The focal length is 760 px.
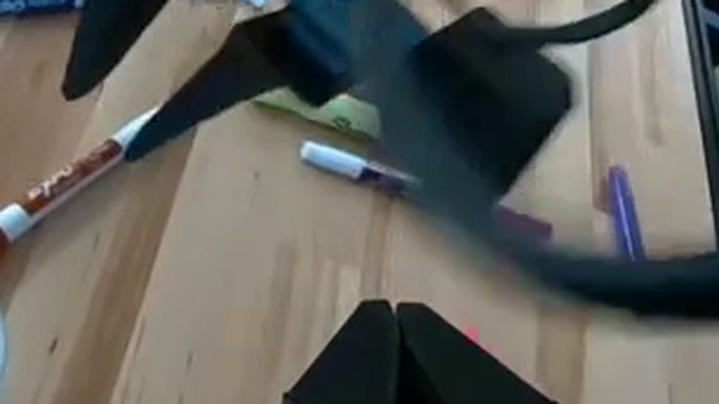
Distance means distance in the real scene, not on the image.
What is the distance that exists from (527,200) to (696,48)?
24.9 cm

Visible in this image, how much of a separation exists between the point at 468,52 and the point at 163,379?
0.555 ft

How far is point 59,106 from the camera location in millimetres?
312

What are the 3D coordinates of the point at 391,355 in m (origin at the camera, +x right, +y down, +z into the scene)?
(0.004, 0.017, 0.086)

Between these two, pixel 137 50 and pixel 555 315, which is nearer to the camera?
pixel 137 50

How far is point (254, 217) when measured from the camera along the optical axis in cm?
32.9

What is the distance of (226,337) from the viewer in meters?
0.298

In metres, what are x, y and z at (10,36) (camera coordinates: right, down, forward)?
(-0.148, -0.070, 0.317)

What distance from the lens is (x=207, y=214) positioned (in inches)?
12.57

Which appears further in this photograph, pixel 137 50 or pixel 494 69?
pixel 137 50

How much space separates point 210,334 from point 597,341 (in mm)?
201

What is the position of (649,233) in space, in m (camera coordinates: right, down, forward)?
(0.166, 0.018, 0.442)

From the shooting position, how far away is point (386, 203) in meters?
0.366

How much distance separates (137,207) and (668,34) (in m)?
0.419

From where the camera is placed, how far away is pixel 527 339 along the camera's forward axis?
0.366 meters

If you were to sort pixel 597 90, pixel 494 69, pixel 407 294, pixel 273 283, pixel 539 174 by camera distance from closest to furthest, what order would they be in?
pixel 494 69 → pixel 273 283 → pixel 407 294 → pixel 539 174 → pixel 597 90

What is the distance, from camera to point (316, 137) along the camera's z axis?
0.366 metres

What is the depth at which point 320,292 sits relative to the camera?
326 millimetres

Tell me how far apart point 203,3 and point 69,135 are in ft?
0.343

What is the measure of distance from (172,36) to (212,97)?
0.499ft

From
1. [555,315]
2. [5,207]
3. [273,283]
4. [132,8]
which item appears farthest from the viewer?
[555,315]

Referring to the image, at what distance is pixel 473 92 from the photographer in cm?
18.3
